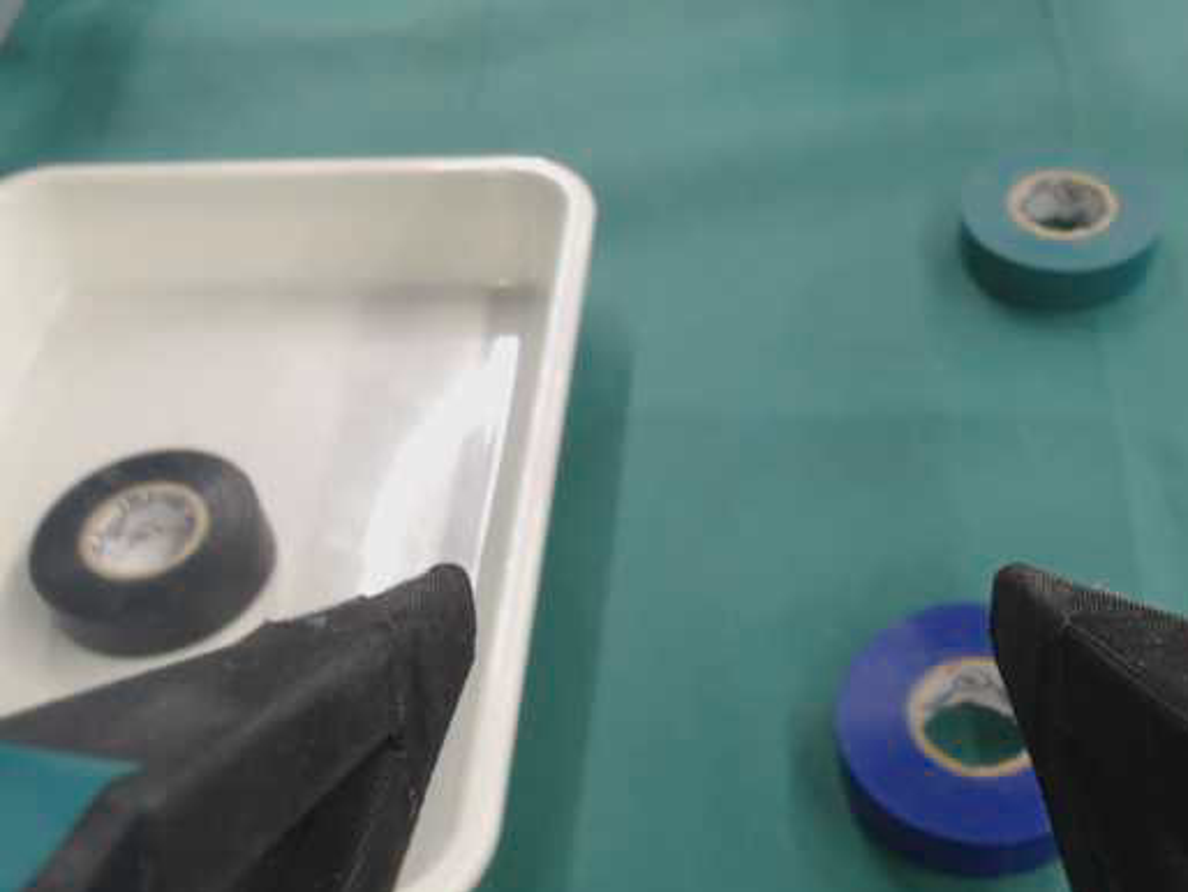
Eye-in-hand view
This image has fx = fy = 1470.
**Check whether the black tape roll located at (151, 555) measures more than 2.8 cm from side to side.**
Yep.

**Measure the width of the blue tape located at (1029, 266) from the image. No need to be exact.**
7 cm.

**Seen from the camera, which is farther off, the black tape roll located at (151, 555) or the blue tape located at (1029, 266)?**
The blue tape.

